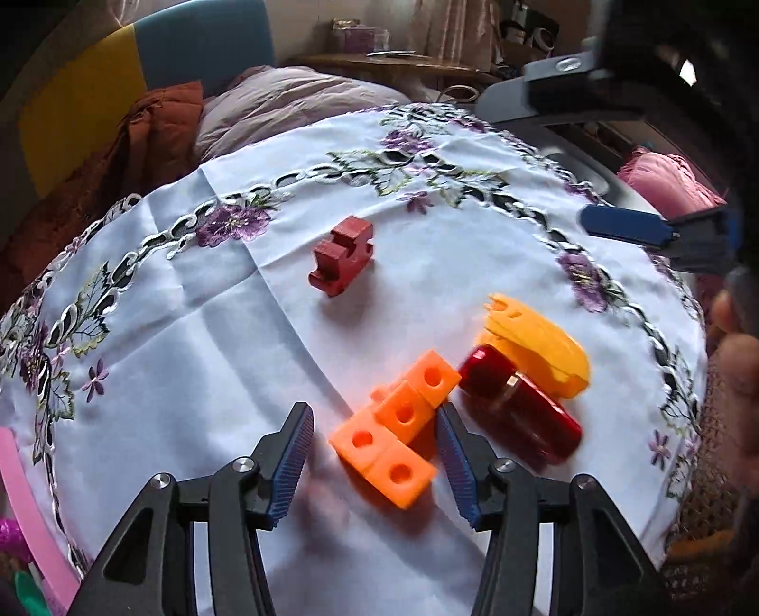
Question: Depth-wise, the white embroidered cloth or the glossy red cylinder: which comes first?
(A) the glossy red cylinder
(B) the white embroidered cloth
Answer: (A)

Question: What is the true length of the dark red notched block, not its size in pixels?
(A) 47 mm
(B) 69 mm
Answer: (A)

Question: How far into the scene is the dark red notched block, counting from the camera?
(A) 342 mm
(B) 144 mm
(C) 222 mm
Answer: (B)

